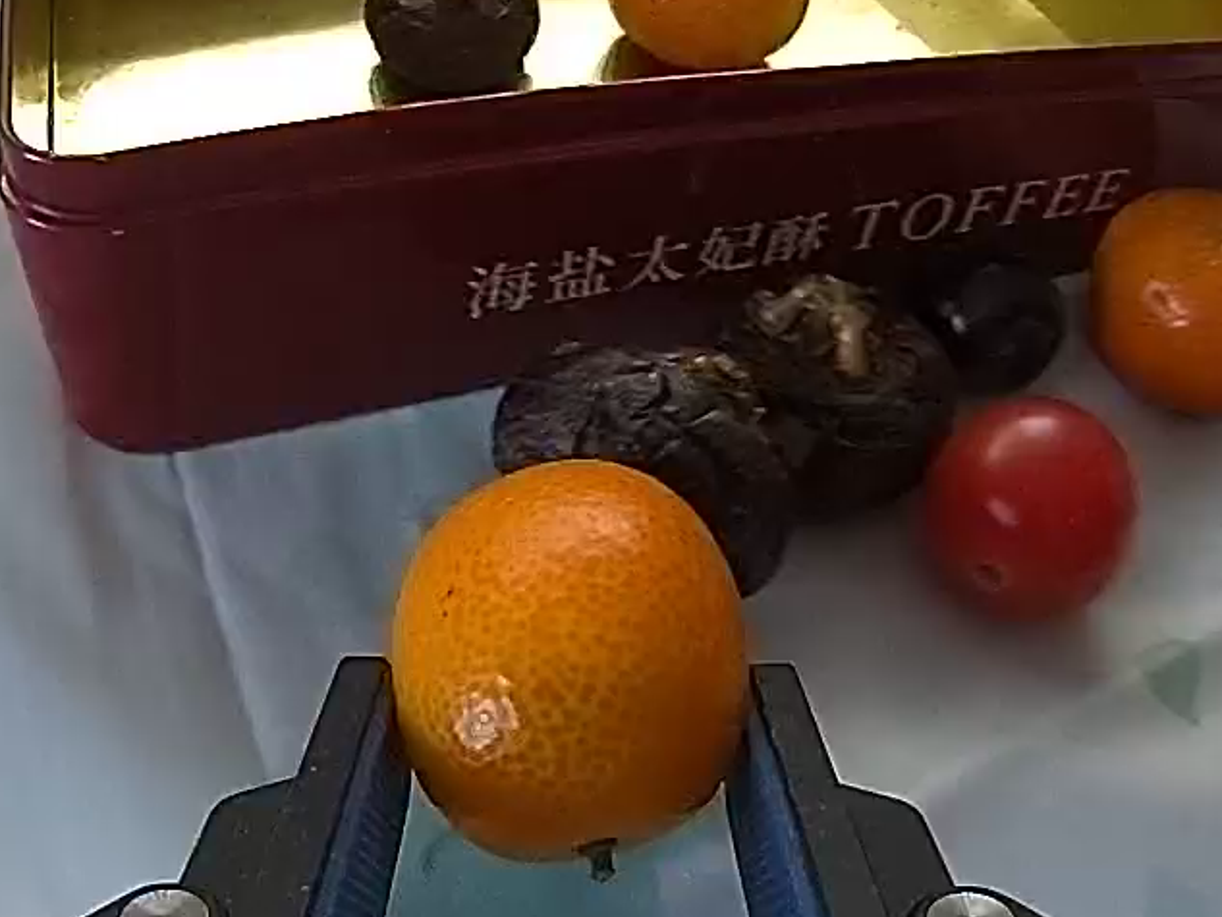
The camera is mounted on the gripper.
Prompt: Someone facing the camera is told to glance toward the red cherry tomato located at (1033, 483). With 12 o'clock straight ahead, should they glance nearer 3 o'clock or 9 o'clock?
A) 9 o'clock
B) 3 o'clock
Response: A

Prompt: If someone accidentally deleted half the image and the red cherry tomato located at (1033, 483) survived, which half went, left or right?
A) right
B) left
Response: B

Prompt: If a cord tied at the lens exactly reached the small round orange citrus fruit located at (572, 649), would it be too short for the dark wrinkled fruit located at (454, 22)?
A) yes
B) no
Response: A

Prompt: First claim: the dark wrinkled fruit located at (454, 22) is not nearer the camera than the small round orange citrus fruit located at (572, 649). Second claim: the small round orange citrus fruit located at (572, 649) is not nearer the camera than the dark wrinkled fruit located at (454, 22). Which is accurate, the first claim or the second claim?
A) the second claim
B) the first claim
Response: B

Prompt: After rotating the image 180 degrees, would the small round orange citrus fruit located at (572, 649) be shown lower than the dark wrinkled fruit located at (454, 22)?
A) no
B) yes
Response: A

Prompt: If a horizontal line sweeps up the photo from its bottom edge, which would it touch first, the red cherry tomato located at (1033, 483) or the small round orange citrus fruit located at (572, 649)?
A) the red cherry tomato
B) the small round orange citrus fruit
Response: B

